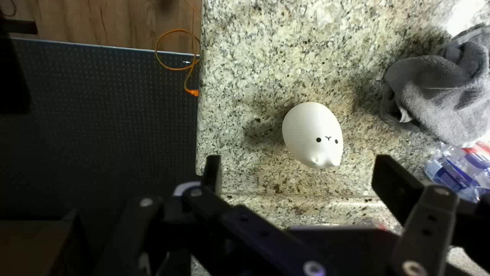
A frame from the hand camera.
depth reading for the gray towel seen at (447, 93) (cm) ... 53
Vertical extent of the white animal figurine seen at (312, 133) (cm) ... 15
